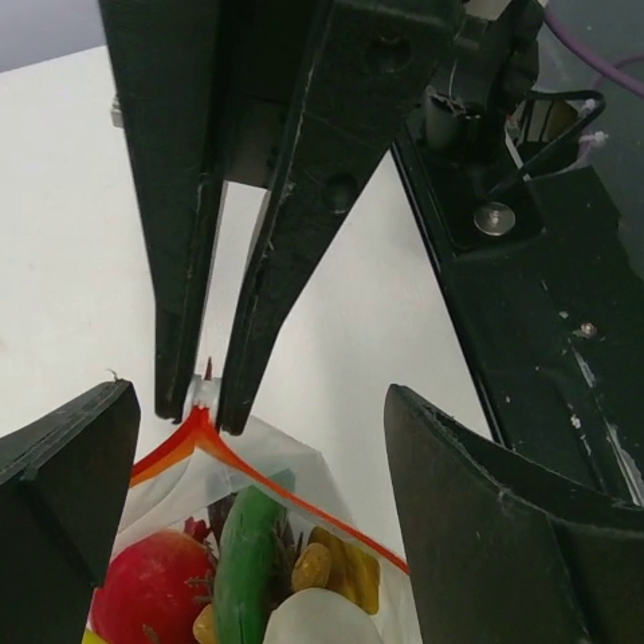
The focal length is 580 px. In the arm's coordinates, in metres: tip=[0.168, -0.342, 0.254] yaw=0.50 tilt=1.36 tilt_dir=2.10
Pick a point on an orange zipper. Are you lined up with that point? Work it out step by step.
Orange zipper: pixel (199, 432)
Spot straight below the gripper: (337, 529)
Offset right in the picture ≈ -0.019 m
Offset up in the picture ≈ -0.006 m (as if seen from straight overhead; perspective puts the point's pixel above the landing spot)
Picture right, in the arm's axes = (cos(yaw), sin(yaw)) = (cos(0.50), sin(0.50)) = (0.878, 0.479)
Picture up, in the arm's axes = (-sin(yaw), cos(yaw)) = (-0.479, 0.878)
Move = offset right · picture right + offset up · picture up = -0.019 · (0.878, 0.479) + (-0.006) · (-0.479, 0.878) = (-0.014, -0.014) m
New position = tip + move = (0.168, -0.342) + (-0.014, -0.014) = (0.154, -0.356) m
Distance to move = √((-0.014)² + (-0.014)²) = 0.01980 m
Lined up (within 0.02 m)? 0.01980 < 0.02, so yes
